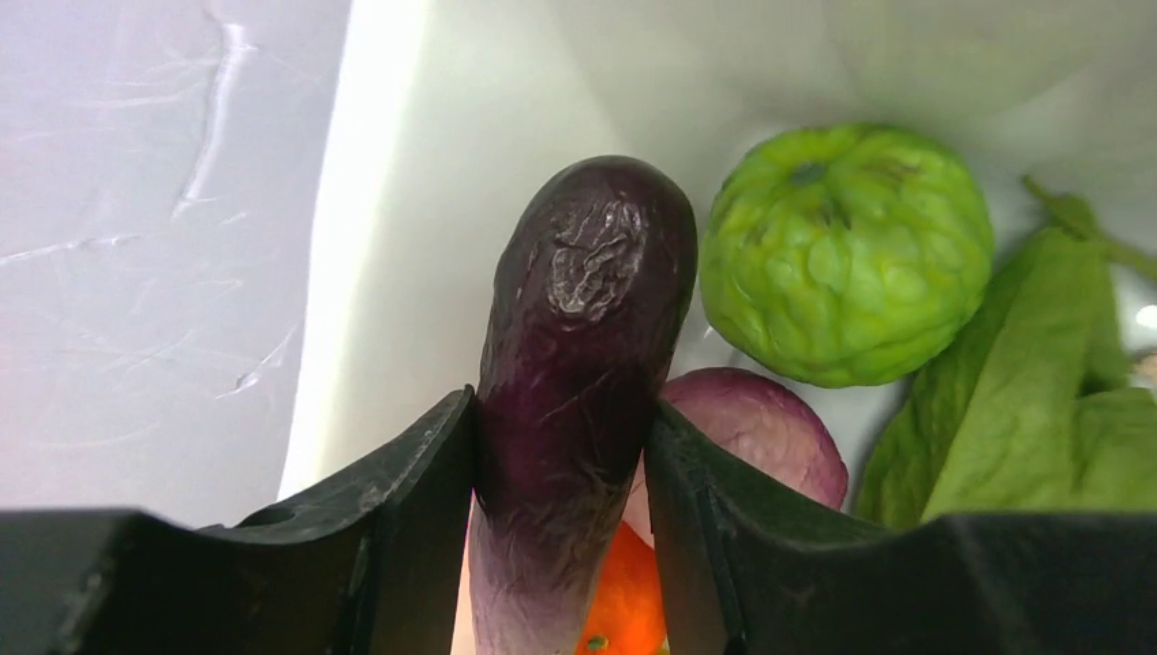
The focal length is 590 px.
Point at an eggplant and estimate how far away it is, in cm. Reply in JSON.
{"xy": [596, 262], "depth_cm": 9.9}
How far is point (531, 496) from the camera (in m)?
0.12
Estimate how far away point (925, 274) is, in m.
0.13
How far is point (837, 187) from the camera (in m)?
0.14
